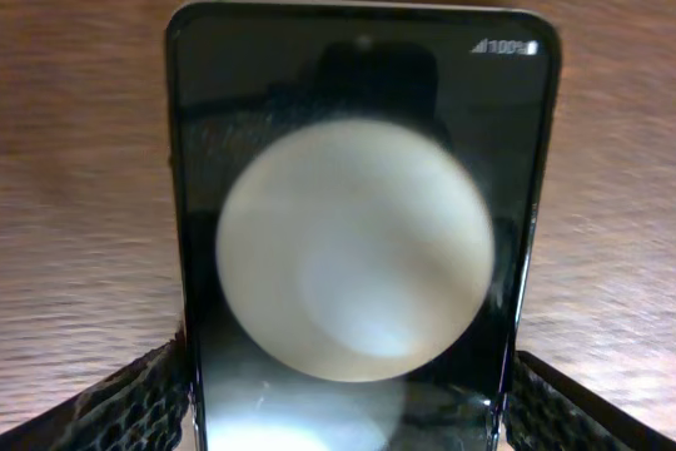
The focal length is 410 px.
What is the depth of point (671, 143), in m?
0.086
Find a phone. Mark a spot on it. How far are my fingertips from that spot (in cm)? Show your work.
Where the fingertips would meet: pixel (347, 370), depth ≈ 9.5 cm
Phone: pixel (344, 73), depth ≈ 7.9 cm
Forward = object depth − fingertip depth = 7.9 − 9.5 = -1.6 cm
Right of the fingertips ≈ 0.0 cm
Down from the fingertips ≈ -6.4 cm
Straight-line distance = √(forward² + right² + down²) = √((-1.6)² + 0.0² + (-6.4)²) = 6.6 cm
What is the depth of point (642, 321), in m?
0.096
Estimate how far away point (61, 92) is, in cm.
8.3
